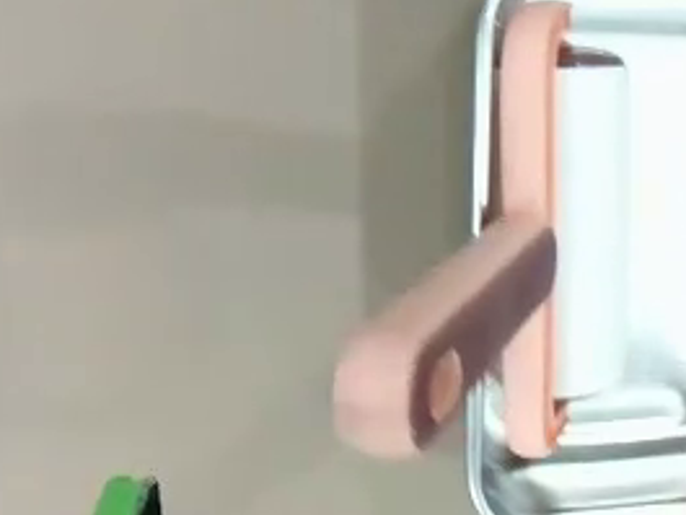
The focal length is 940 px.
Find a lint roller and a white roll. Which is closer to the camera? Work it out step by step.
Lint roller: at (529, 298), depth ≈ 23.2 cm
White roll: at (591, 84), depth ≈ 25.9 cm
Depths: 23.2 < 25.9
Closer to the camera: lint roller
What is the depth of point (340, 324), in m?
0.32
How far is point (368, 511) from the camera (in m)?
0.34
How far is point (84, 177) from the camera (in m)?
0.30
